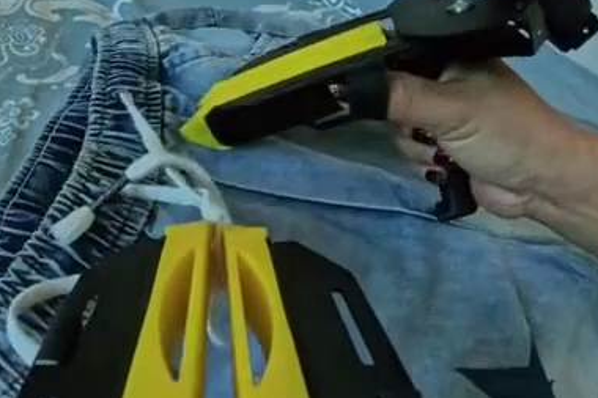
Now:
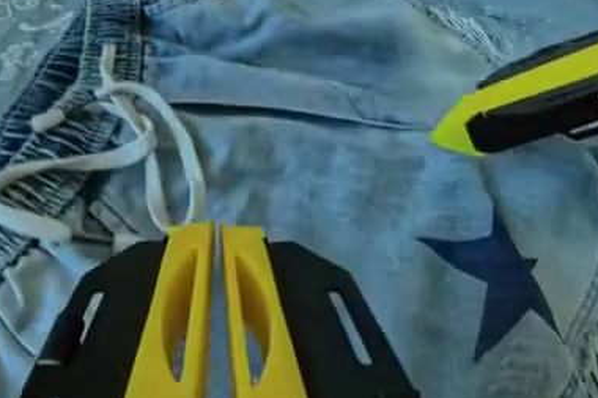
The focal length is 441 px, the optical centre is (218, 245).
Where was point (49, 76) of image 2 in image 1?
[53, 152]
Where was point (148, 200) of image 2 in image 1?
hidden
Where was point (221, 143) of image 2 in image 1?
hidden
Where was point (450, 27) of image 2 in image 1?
hidden
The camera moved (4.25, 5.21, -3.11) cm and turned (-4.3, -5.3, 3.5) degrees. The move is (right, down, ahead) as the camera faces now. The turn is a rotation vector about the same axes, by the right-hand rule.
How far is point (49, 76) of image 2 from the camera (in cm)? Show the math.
Match in image 1: (53, 152)
Lens distortion: too large to triangulate
Depth by eye ≈ 29.4 cm
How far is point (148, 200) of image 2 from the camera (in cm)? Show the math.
Match in image 1: hidden, so can't triangulate
Depth by eye ≈ 25.0 cm
